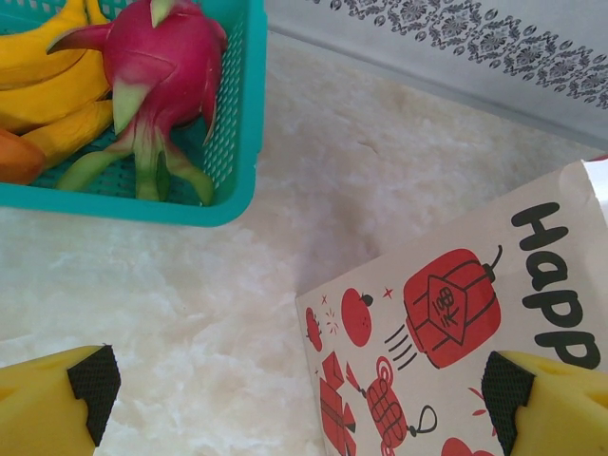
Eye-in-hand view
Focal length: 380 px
Query: Quick one: point 488,383 or the teal fruit basket at 242,114, which is farther out from the camera?
Result: the teal fruit basket at 242,114
Query: What's the depth of point 269,116 in this frame?
Result: 41.3 cm
Query: depth of point 94,198
Result: 22.2 cm
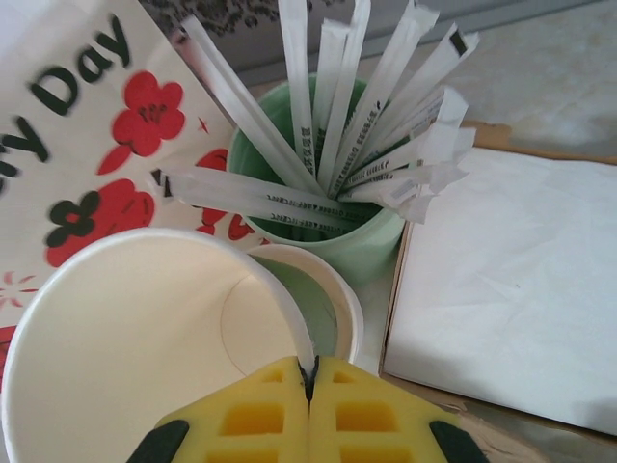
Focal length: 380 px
Query: Quick one: point 469,170 or the small paper cup at 135,338, which is farther out from the camera?
Result: point 469,170
Query: What's the depth of point 191,224 in this frame?
Result: 24.4 cm
Query: depth of point 580,295
Result: 28.1 cm
